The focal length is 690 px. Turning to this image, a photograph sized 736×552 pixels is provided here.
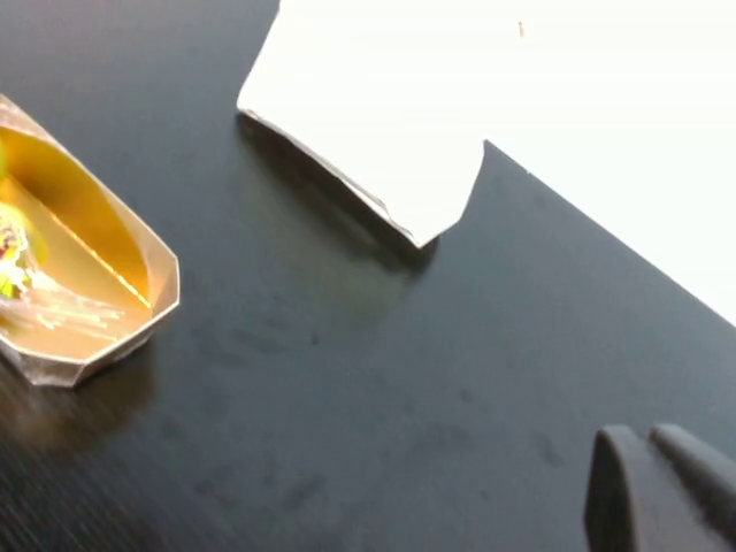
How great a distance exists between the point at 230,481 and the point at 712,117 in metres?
0.478

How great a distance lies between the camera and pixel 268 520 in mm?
317

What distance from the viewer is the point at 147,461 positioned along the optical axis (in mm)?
311

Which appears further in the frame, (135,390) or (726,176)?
(726,176)

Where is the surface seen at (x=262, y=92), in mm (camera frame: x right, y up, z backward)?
(-69, 139, -505)

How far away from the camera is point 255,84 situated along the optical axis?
0.507 m

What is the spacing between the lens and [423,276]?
1.532ft

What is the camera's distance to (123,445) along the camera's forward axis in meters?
0.311

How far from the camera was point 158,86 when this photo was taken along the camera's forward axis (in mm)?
472

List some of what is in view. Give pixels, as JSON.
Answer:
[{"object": "shiny gold tray", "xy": [70, 285]}]

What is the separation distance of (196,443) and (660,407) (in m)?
0.326

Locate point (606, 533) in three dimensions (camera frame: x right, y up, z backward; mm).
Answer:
(38, -38, -106)

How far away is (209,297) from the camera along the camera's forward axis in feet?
1.248

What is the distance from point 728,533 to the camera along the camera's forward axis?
0.083m

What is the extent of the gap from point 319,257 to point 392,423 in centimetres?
11.8

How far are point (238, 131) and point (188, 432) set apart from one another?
0.232m

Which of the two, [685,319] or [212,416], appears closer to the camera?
[212,416]
